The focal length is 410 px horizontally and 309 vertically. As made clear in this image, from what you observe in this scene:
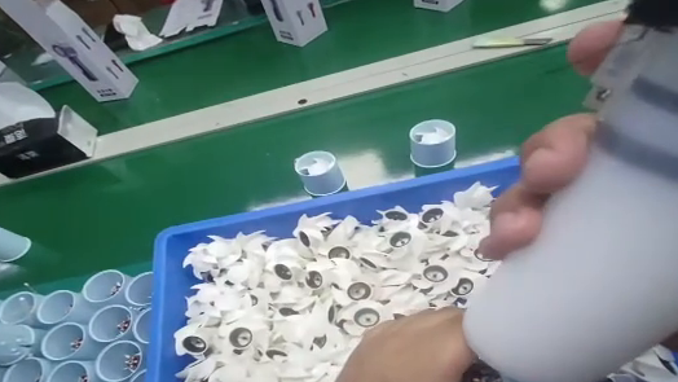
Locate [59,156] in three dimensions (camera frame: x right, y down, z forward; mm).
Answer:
(-482, -75, 725)

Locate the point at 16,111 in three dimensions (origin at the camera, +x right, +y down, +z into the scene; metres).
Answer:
(-0.502, -0.158, 0.674)

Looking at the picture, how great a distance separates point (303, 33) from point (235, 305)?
0.682 metres

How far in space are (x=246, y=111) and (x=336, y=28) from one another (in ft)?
1.175

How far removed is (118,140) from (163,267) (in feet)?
1.503

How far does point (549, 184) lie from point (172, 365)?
1.230ft

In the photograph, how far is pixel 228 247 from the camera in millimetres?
426

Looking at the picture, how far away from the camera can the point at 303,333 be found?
32.4cm

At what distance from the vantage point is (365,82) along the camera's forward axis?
0.702 m

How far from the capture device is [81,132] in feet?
2.453

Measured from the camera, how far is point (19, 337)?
15.22 inches

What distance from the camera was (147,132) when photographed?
0.747 m

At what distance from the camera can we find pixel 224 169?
30.87 inches

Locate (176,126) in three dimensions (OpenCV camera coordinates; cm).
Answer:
(-27.5, -13.9, 73.3)

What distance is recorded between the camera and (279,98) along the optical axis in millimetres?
718

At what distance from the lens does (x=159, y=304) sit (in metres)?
0.376
